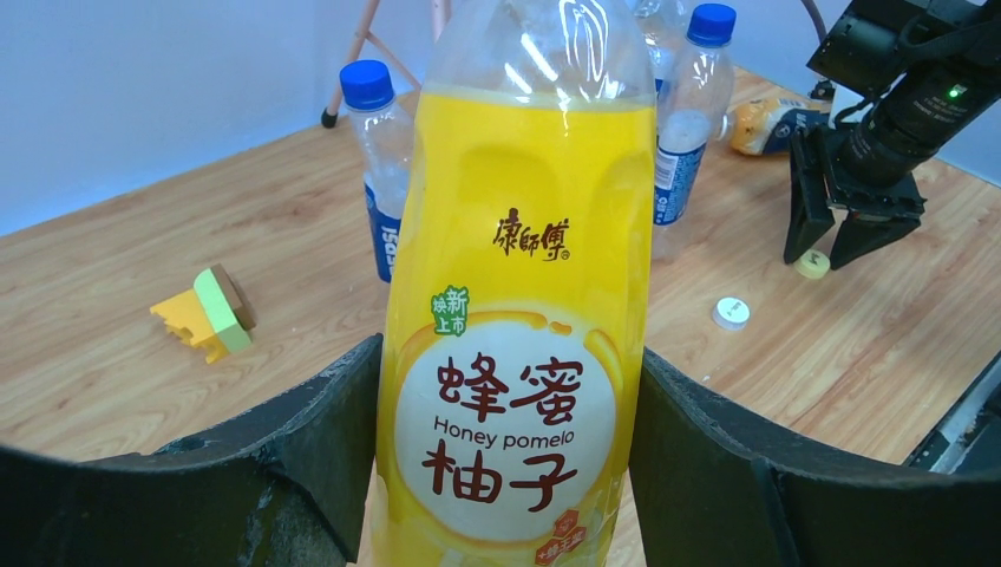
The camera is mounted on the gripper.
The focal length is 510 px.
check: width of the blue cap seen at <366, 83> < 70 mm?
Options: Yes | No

Yes

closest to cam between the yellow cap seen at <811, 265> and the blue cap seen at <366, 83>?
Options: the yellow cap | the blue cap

the blue cap

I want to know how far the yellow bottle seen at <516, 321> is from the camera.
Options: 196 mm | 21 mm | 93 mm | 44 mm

93 mm

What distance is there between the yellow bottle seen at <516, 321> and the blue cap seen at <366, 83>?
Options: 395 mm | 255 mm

255 mm

